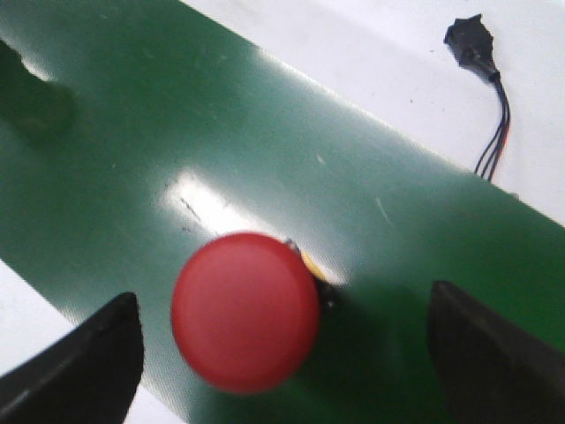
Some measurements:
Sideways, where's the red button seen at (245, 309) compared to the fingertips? Left: 1.0 centimetres.
